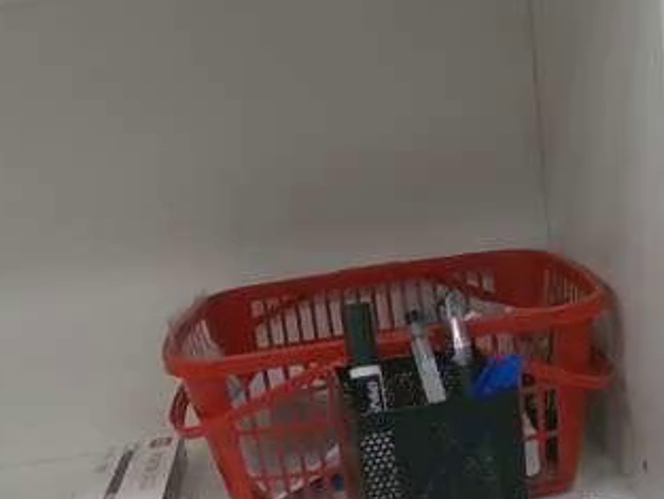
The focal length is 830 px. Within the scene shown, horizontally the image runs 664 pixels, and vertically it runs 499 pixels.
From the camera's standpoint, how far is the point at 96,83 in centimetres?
58.2

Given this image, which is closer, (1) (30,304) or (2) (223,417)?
(2) (223,417)

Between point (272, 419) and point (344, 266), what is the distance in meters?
0.190

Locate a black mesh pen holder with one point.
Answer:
[444,487]

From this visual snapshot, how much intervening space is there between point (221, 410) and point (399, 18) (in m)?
0.294

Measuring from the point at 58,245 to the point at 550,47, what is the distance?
36.2 cm

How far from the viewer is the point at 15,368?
62.0cm

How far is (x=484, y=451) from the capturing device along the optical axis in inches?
13.63

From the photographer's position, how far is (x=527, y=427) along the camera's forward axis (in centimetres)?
45.1

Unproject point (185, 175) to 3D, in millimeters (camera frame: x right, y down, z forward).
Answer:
(-102, -51, 593)

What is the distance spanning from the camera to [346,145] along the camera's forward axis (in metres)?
0.588

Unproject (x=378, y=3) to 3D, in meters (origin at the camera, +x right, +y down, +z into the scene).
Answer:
(0.031, -0.163, 0.571)

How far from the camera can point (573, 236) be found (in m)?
0.525

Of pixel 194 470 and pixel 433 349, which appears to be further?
pixel 194 470

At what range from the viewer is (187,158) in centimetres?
59.0

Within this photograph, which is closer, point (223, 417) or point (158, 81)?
point (223, 417)

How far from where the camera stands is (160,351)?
616 millimetres

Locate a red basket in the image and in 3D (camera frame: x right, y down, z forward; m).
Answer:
[285,453], at (-0.025, 0.111, 0.444)
